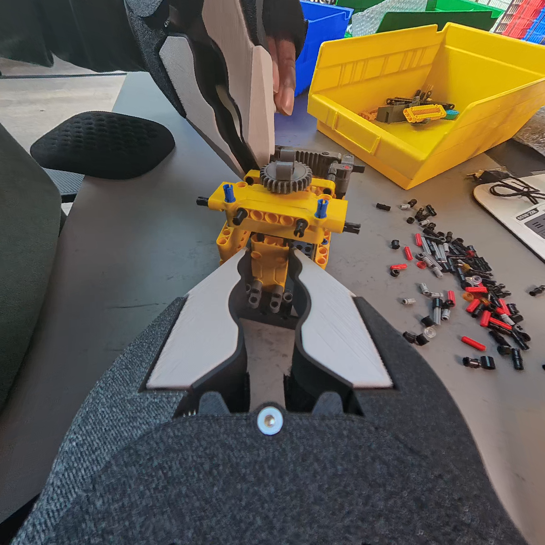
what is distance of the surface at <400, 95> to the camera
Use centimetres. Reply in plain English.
Looking through the camera, the surface at <400, 95> is about 43.1 cm away.
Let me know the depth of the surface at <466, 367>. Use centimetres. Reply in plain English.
In this image, the depth of the surface at <466, 367> is roughly 17.8 cm.
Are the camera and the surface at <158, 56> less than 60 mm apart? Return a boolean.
False
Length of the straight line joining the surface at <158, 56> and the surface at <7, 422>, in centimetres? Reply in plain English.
The direct distance between the surface at <158, 56> and the surface at <7, 422> works out to 25.8 cm.
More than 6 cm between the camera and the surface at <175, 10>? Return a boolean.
True
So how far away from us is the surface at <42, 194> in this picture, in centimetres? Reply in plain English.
Along the camera's viewing axis, the surface at <42, 194> is 22.6 cm out.
